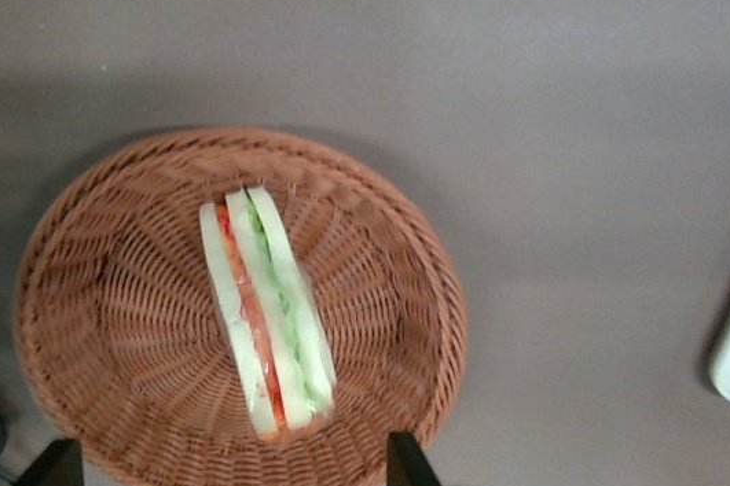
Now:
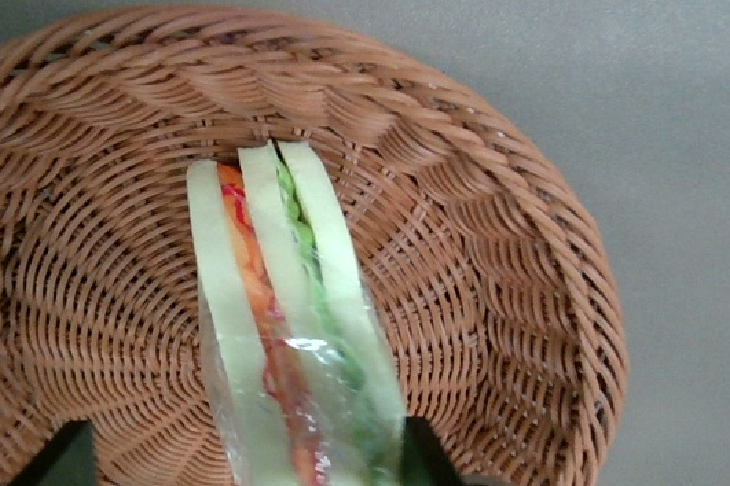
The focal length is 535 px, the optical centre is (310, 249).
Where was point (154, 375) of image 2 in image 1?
[193, 342]
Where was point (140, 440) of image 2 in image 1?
[189, 389]
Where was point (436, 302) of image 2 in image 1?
[357, 271]
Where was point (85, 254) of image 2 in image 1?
[145, 269]
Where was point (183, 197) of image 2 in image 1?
[198, 227]
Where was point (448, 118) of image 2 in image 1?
[327, 167]
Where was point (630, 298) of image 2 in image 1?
[482, 255]
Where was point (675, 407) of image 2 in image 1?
[534, 323]
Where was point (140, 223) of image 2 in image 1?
[175, 245]
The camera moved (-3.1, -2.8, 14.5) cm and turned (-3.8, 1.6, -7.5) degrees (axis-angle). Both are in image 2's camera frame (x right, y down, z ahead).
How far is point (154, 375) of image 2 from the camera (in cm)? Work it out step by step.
In image 1: (193, 342)
Lens distortion: small
With the camera's turn undone = (193, 342) rotated by (3.8, -1.6, 7.5) degrees = (169, 289)
Disparity in y = 289 - 375 = -86 px
Pixels from centre = 289 - 249 = 40 px
Depth = (focal length * move down - pixels from centre * move ahead) / disparity = (535 * (-2.8) - 40 * 14.5) / (-86) = (-1498 - 580) / (-86) = -2078 / (-86) = 24.2 cm
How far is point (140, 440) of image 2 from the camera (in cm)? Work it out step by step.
In image 1: (189, 389)
Lens distortion: small
With the camera's turn undone = (189, 389) rotated by (3.8, -1.6, 7.5) degrees = (160, 335)
Disparity in y = 335 - 440 = -105 px
Pixels from centre = 335 - 249 = 86 px
Depth = (focal length * move down - pixels from centre * move ahead) / disparity = (535 * (-2.8) - 86 * 14.5) / (-105) = (-1498 - 1247) / (-105) = -2745 / (-105) = 26.1 cm
